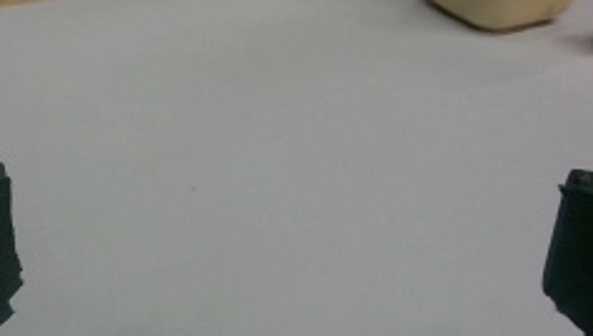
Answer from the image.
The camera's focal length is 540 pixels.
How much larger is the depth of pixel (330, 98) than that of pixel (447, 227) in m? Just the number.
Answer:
0.072
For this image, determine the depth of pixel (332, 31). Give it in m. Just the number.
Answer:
0.373
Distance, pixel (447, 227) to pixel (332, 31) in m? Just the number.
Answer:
0.188
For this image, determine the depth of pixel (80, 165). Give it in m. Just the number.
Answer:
0.243
